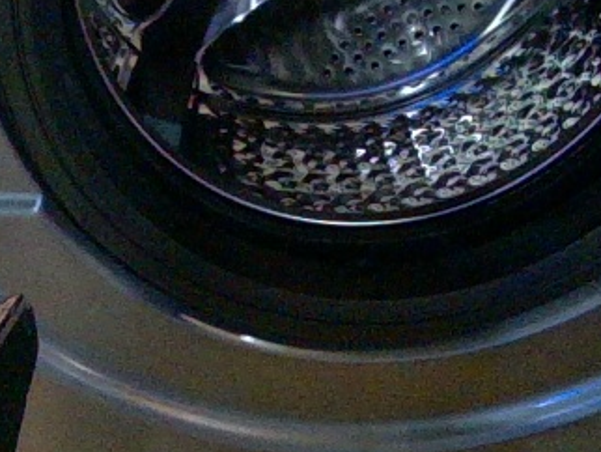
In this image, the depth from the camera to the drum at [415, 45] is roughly 78.6 cm.
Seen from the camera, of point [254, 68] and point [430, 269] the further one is point [254, 68].
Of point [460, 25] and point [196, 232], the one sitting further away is point [460, 25].
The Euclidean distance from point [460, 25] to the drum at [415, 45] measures 5.1 cm.
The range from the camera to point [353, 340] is 43.5 cm.
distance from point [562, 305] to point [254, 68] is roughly 45.2 cm
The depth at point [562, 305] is 42.3 cm.
